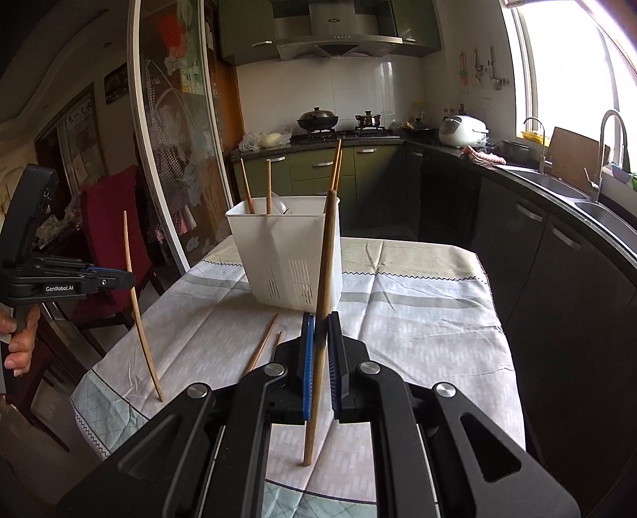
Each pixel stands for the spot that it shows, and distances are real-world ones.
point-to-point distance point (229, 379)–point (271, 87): 2253 millimetres.
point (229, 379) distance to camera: 270 millimetres.
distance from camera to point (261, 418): 60 millimetres.
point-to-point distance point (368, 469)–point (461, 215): 1197 millimetres.
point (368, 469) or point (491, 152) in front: Point (368, 469).
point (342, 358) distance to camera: 87 millimetres.
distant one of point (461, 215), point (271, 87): Point (271, 87).
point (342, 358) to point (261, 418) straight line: 38 millimetres.
